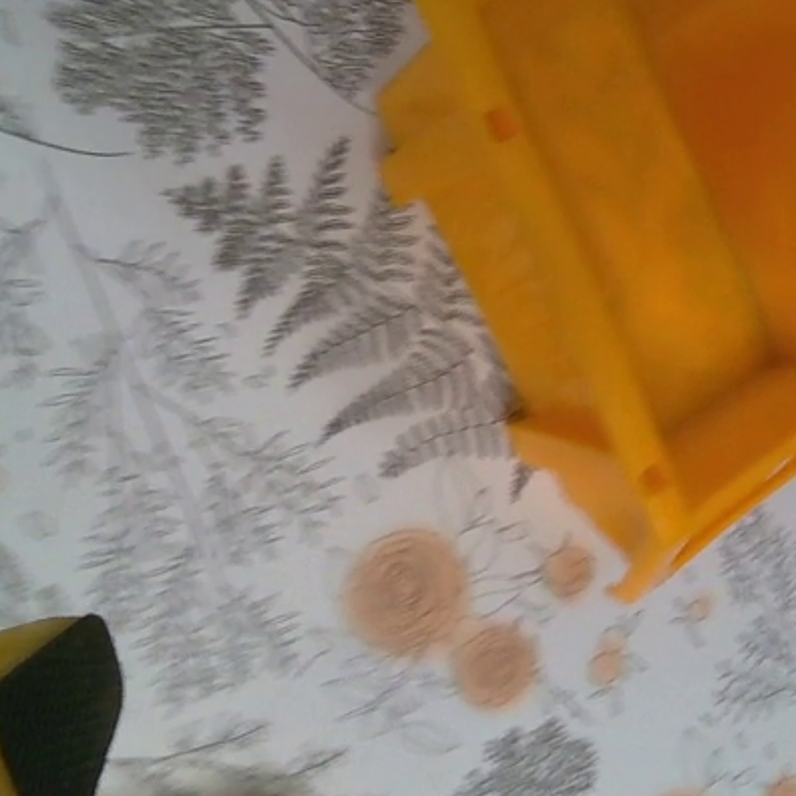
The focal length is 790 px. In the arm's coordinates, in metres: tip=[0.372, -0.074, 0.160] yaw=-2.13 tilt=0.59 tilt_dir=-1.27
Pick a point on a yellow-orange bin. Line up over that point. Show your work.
Yellow-orange bin: pixel (670, 264)
Where the gripper would land: (265, 474)
Gap right in the picture ~ 0.139 m
Gap up in the picture ~ 0.065 m
Picture right, in the arm's axes = (cos(yaw), sin(yaw)) = (cos(-2.13), sin(-2.13)) = (-0.531, -0.848)
Picture up, in the arm's axes = (-sin(yaw), cos(yaw)) = (0.848, -0.531)
Move = gap right * picture right + gap up * picture up = 0.139 * (-0.531, -0.848) + 0.065 * (0.848, -0.531) = (-0.019, -0.152) m
New position = tip + move = (0.372, -0.074) + (-0.019, -0.152) = (0.353, -0.226) m
Distance to move = sqrt((-0.019)**2 + (-0.152)**2) = 0.153 m
Lined up before the move (within 0.02 m)? 0.153 >= 0.02, so no
